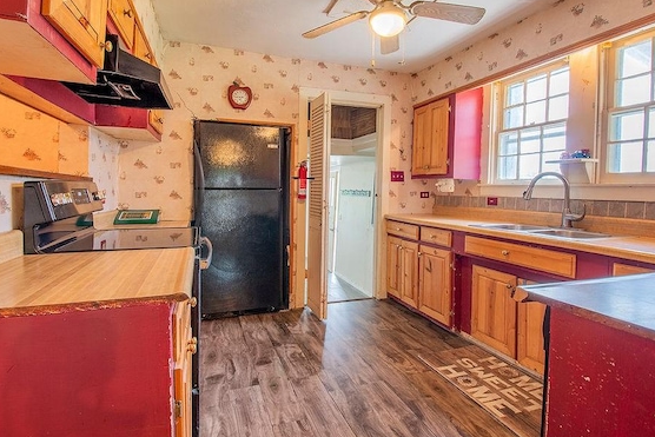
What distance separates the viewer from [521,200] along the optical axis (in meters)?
2.95

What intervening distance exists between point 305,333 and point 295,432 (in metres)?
1.18

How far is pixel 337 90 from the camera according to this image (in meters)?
3.64

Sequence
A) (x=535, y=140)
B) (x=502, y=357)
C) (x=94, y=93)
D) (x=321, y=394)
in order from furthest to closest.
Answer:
(x=535, y=140) > (x=502, y=357) > (x=321, y=394) > (x=94, y=93)

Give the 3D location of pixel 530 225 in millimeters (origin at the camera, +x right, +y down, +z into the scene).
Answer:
(1541, 51, 2795)

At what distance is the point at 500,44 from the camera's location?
2856 millimetres

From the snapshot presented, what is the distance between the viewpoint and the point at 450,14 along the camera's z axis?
2.01 metres

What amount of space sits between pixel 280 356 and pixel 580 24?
2867mm

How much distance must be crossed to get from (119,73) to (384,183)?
2.82 metres

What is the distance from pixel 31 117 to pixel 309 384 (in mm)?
2047

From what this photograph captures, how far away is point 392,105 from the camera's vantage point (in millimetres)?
3857

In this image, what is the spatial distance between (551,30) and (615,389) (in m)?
2.46

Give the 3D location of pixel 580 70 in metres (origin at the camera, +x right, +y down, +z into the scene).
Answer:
(1.71, -1.01, 2.46)

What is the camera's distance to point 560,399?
0.95 meters

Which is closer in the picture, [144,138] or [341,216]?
[144,138]

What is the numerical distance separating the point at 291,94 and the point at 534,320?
106 inches

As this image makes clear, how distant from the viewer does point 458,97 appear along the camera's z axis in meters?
3.28

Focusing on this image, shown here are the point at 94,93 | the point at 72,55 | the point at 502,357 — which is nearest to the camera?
the point at 72,55

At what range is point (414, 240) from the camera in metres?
3.31

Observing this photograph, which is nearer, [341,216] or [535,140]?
[535,140]

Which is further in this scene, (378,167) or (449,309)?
(378,167)

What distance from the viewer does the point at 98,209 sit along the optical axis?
193cm

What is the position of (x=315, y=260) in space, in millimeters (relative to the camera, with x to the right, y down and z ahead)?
(-112, 378, 3310)
